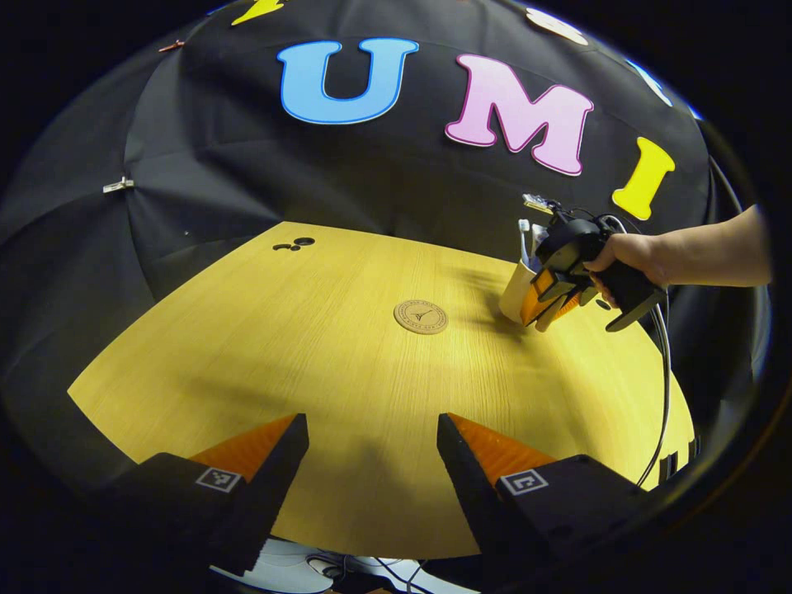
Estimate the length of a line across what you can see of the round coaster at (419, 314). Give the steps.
Actual span ≈ 9.1 cm
Edges: (394, 316), (446, 316)
Span in pixels = 446 − 394 = 52 px
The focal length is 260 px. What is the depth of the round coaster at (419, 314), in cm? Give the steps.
Distance = focal length × actual span / span in pixels = 260 × 9.1 / 52 = 45.5 cm
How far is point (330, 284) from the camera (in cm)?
49.1
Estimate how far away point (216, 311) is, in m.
0.377
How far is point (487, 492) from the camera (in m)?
0.069
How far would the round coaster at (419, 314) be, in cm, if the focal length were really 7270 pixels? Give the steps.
Distance = focal length × actual span / span in pixels = 7270 × 9.1 / 52 = 1272.2 cm
